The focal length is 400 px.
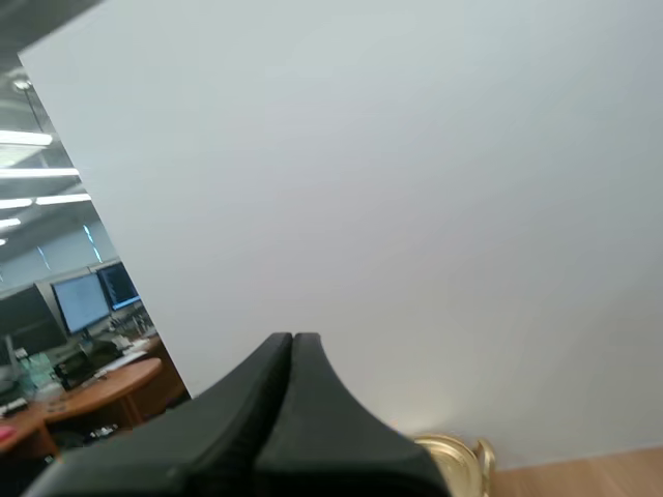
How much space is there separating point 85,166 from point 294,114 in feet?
1.065

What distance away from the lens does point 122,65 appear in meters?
0.526

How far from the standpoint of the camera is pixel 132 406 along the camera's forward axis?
1.833 m

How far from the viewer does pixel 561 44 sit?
43.4 cm

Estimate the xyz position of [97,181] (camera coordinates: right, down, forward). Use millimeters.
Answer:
(-350, -96, 581)

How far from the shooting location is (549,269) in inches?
19.12

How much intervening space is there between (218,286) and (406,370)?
0.964 feet

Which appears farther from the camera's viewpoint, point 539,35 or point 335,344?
point 335,344

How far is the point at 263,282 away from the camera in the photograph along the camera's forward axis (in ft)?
1.878

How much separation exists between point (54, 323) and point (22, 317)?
6.47 inches

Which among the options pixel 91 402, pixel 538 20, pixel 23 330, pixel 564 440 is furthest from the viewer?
pixel 23 330

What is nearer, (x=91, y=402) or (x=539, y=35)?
(x=539, y=35)

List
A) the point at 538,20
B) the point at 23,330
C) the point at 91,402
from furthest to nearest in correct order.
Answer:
the point at 23,330 → the point at 91,402 → the point at 538,20

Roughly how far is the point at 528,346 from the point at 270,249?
0.361 meters

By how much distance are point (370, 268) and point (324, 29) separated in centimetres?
29.8

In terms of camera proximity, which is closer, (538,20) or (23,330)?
(538,20)

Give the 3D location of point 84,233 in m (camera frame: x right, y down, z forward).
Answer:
(-2.209, -0.123, 3.469)

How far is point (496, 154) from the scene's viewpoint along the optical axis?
1.545 ft

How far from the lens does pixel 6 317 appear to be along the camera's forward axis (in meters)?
2.158

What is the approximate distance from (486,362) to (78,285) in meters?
2.547

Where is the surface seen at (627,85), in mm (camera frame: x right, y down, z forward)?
(311, -175, 430)

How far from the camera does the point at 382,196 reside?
1.672 feet

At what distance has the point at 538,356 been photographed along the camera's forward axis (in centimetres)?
51.1
